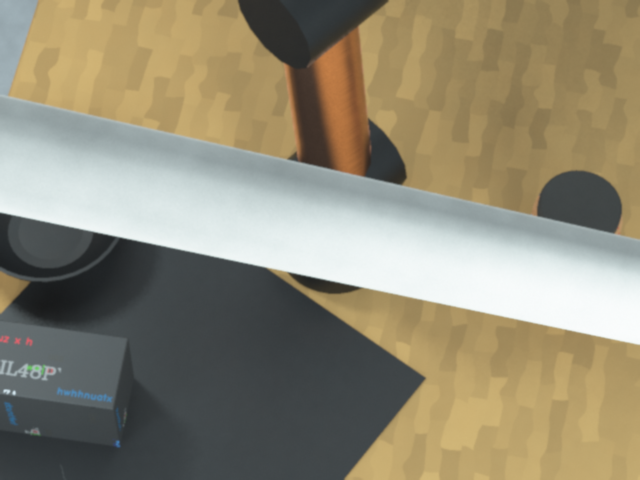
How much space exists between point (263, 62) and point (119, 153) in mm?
949

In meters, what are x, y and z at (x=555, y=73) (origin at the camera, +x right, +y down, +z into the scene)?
(0.208, -0.147, 1.781)

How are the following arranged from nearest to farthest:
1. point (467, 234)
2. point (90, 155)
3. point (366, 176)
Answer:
1. point (90, 155)
2. point (467, 234)
3. point (366, 176)

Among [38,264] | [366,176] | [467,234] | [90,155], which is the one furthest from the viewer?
[38,264]

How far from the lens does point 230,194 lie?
0.855 metres

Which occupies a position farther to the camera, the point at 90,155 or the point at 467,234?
the point at 467,234

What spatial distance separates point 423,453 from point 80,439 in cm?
27.3

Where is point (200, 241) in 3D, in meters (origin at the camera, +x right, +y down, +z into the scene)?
(-0.051, 0.001, 0.861)

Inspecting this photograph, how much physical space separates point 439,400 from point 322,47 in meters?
0.367

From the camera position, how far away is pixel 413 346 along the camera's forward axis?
1.651m

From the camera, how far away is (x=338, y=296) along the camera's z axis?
1.672 m

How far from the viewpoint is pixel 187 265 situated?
168.1cm

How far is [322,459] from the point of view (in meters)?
1.601

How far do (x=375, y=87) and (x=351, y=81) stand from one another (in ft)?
1.007

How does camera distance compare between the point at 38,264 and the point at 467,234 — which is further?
the point at 38,264

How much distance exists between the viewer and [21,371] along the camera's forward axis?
5.084 ft

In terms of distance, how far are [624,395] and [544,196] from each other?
18.0cm

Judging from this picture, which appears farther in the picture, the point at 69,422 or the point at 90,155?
the point at 69,422

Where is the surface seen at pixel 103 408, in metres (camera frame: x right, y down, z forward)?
(-0.165, 0.129, 1.538)

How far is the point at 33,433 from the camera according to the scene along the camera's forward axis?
160.3cm

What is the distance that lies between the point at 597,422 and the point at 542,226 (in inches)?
28.85

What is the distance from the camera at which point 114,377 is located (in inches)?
60.97

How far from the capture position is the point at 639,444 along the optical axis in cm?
161.4
